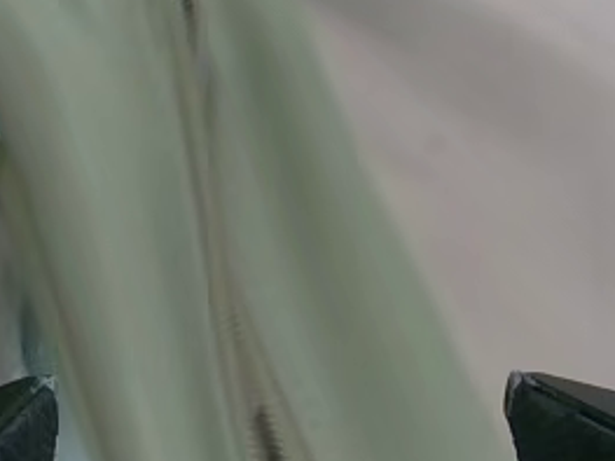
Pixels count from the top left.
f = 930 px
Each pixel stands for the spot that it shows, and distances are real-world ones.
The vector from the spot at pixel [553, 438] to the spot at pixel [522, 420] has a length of 9 mm.
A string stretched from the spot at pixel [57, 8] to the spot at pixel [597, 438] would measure 100 mm.
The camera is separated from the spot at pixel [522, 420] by 105 mm.
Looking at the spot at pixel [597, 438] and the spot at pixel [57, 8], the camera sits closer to the spot at pixel [597, 438].
